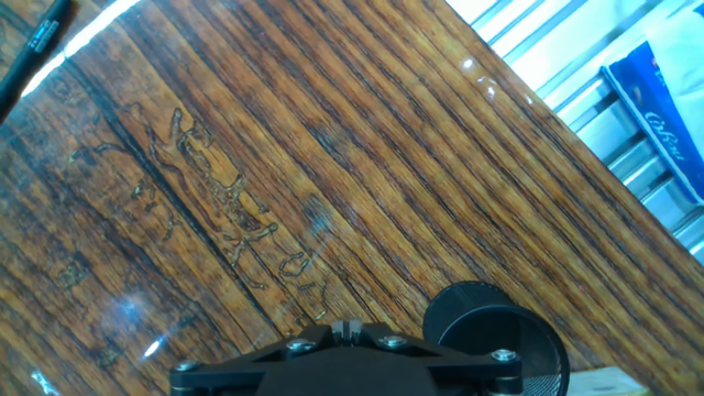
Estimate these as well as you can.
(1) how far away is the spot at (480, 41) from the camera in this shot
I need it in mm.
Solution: 422
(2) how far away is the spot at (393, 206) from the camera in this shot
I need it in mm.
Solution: 426
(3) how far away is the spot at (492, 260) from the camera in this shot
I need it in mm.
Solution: 423
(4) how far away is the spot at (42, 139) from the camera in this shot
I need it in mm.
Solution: 436
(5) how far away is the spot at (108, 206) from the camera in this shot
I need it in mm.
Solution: 435
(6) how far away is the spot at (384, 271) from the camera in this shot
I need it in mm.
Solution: 427
